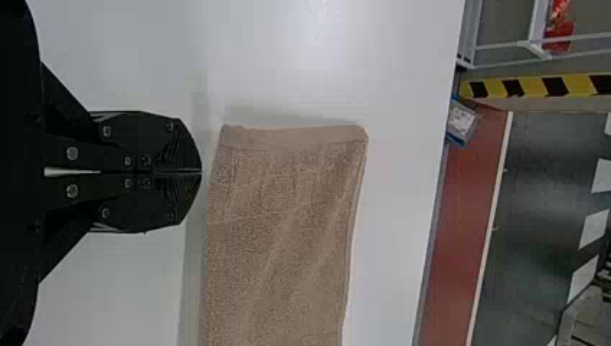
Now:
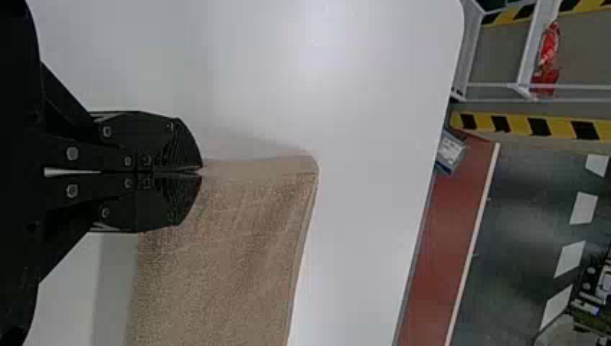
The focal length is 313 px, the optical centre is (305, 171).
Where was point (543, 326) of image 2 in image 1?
[571, 299]
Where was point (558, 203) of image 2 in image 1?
[578, 172]
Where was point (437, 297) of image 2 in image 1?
[459, 274]
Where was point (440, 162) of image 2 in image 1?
[451, 133]
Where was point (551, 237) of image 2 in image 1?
[573, 208]
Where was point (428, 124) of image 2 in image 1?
[442, 53]
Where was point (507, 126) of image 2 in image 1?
[521, 89]
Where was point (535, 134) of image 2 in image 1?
[551, 95]
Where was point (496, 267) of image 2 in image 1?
[517, 241]
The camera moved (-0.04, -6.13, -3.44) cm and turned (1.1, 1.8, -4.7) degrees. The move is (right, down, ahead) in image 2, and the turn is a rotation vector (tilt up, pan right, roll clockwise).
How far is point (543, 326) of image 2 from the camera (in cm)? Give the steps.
In image 1: (571, 299)
Lens distortion: small
Without the rotation = (571, 299) rotated by (-1.1, -1.8, 4.7) degrees = (545, 323)
Shift in y = 323 - 326 = -3 px, too small to triangulate
Depth ~ 531.9 cm
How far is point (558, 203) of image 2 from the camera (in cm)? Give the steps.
In image 1: (578, 172)
Lens distortion: small
Without the rotation = (578, 172) rotated by (-1.1, -1.8, 4.7) degrees = (560, 199)
Shift in y = 199 - 203 = -4 px, too small to triangulate
Depth ~ 431.4 cm
